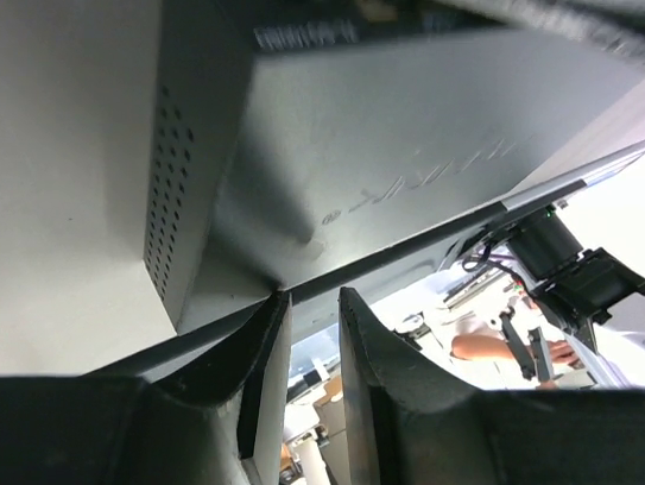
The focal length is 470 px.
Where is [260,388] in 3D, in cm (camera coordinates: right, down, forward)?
(-1.0, 2.3, 7.4)

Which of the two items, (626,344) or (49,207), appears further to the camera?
(626,344)

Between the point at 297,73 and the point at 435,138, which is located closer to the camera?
the point at 297,73

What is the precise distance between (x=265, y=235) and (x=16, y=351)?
0.324ft

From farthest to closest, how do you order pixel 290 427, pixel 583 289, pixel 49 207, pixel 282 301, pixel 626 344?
1. pixel 290 427
2. pixel 583 289
3. pixel 626 344
4. pixel 282 301
5. pixel 49 207

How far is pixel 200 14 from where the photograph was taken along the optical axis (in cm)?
6.2

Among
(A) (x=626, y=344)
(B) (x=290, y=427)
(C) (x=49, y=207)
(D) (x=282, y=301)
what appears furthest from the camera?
(B) (x=290, y=427)

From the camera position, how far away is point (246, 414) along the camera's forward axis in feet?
0.20

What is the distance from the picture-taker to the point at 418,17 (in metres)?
0.07

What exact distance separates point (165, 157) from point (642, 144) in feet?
2.14

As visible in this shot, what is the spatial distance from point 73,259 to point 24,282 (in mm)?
12

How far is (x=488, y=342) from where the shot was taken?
1.58 meters

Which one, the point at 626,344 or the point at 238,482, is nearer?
the point at 238,482

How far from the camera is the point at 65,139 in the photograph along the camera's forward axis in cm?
8.0

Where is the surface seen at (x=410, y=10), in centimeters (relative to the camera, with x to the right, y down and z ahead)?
(1.3, -3.5, 7.0)

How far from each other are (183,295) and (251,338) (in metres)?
0.03

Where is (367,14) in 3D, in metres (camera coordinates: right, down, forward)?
(0.007, -0.033, 0.067)

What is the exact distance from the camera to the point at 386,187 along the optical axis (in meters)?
0.12

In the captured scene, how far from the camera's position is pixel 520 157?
0.544 ft

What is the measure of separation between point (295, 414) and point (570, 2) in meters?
1.10

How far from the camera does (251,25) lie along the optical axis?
0.06 meters

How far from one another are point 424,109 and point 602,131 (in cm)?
34.1

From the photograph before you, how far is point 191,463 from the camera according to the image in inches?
1.84
